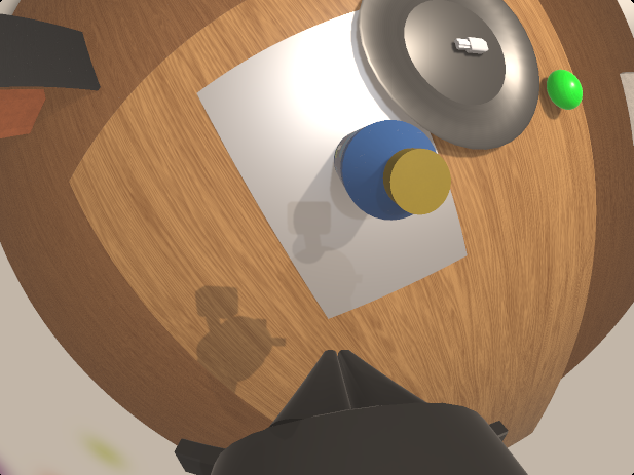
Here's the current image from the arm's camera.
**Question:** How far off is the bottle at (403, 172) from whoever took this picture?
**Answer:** Close to 9.8 centimetres.

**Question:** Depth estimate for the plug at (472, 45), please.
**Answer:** Looks like 16.9 centimetres.

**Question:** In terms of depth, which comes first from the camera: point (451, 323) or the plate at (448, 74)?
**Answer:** The plate at (448, 74) is in front.

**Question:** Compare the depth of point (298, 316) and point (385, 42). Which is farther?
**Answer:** The farther one is point (298, 316).

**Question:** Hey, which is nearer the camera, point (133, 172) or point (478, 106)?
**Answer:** Closer: point (478, 106)

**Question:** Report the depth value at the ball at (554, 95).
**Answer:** It's 17.1 centimetres away.

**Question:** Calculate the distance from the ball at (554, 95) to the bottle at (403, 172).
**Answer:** Looks like 32.0 centimetres.

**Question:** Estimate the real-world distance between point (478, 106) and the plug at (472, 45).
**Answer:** roughly 7.2 centimetres

